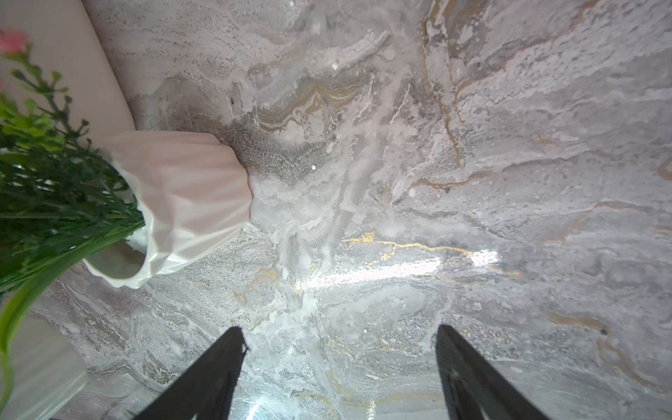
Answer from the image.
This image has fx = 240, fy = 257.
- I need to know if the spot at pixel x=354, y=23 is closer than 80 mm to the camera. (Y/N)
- N
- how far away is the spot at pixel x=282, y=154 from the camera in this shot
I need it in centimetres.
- Estimated at 17.9 cm.
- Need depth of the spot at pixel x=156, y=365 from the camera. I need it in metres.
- 0.309 m, roughly.
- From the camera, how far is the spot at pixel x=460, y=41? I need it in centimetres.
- Estimated at 12.9 cm.
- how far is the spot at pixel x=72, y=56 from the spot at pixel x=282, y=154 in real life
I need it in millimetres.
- Just about 168 mm.
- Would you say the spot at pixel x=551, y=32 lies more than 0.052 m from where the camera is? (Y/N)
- Y
